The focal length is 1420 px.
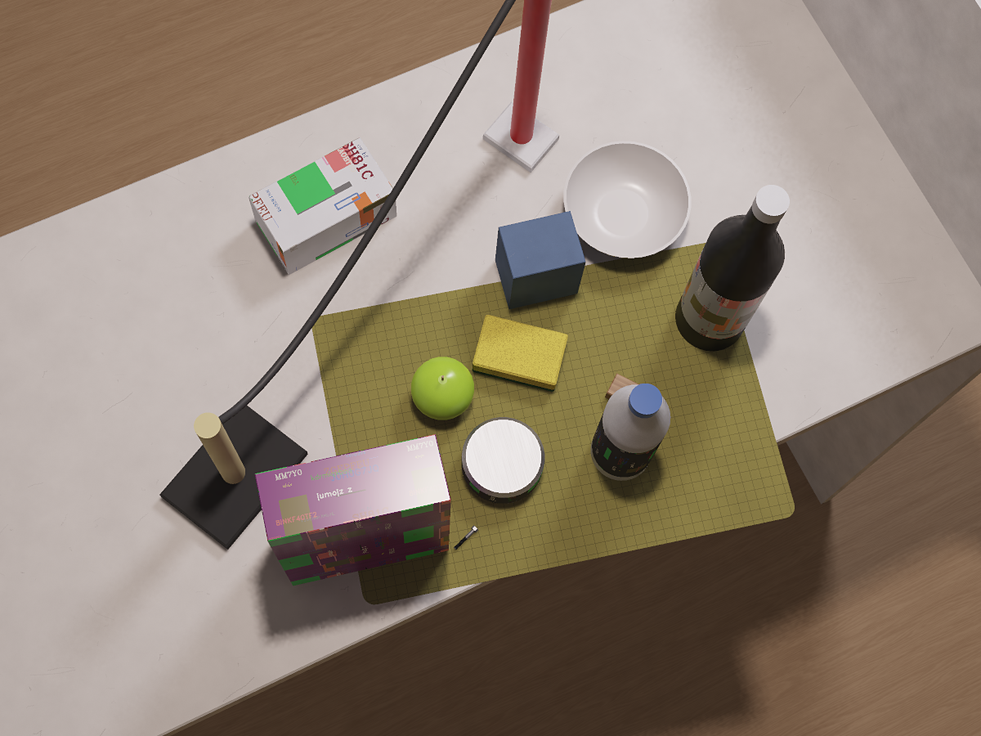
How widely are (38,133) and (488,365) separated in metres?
1.324

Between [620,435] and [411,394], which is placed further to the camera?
[411,394]

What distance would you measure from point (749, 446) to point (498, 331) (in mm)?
291

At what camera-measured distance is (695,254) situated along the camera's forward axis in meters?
1.561

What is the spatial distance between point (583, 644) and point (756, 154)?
3.069 feet

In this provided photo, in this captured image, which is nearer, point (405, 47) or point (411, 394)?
point (411, 394)

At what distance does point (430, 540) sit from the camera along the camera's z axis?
1.374 metres

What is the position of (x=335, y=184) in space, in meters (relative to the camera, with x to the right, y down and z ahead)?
(-0.164, -0.194, 1.501)

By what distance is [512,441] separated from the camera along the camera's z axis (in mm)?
1451

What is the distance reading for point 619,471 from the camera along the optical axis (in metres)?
1.443

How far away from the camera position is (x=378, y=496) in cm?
122.9

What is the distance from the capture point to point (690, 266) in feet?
5.107

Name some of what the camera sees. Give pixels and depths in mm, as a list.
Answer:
- bottle (629,431): 1340 mm
- can (503,460): 1444 mm

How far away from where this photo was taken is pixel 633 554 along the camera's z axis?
89.69 inches

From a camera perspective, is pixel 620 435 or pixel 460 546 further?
pixel 460 546

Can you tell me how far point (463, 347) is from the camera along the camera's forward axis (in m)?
1.517

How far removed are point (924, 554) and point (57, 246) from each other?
1.461 metres

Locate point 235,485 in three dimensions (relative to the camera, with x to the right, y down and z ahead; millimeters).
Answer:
(-260, 120, 1446)
